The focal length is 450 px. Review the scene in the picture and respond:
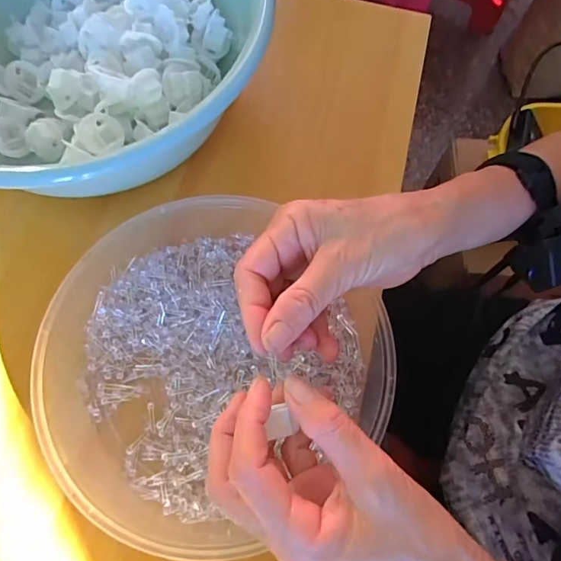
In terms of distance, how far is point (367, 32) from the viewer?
44.0cm

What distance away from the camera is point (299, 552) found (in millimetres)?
193

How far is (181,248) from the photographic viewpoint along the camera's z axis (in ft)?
1.15

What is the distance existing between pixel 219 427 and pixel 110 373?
12.1 cm

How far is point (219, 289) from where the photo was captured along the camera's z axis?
0.33m

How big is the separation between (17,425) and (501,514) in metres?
0.36

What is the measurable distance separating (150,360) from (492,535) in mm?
290

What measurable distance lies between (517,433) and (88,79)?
1.434 feet

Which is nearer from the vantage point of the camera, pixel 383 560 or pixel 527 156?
pixel 383 560

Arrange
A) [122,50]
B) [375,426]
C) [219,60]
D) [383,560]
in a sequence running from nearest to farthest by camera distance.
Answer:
[383,560] → [375,426] → [122,50] → [219,60]

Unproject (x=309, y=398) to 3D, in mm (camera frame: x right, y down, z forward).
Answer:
(14, 58, 221)

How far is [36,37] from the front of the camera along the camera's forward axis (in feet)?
1.28

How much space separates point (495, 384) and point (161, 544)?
27.3 centimetres

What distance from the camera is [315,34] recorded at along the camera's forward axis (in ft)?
1.44

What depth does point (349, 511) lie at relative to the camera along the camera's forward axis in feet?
0.66

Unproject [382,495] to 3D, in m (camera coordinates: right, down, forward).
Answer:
(0.046, 0.096, 0.200)

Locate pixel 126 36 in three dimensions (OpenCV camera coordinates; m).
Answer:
(-0.119, -0.188, 0.351)

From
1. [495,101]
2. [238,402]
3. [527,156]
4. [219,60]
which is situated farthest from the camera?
[495,101]

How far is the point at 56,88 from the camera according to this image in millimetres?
355

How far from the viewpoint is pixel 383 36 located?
0.44m

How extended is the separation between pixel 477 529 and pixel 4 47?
1.839 ft

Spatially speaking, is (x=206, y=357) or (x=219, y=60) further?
(x=219, y=60)

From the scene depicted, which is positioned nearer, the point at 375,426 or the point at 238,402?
the point at 238,402
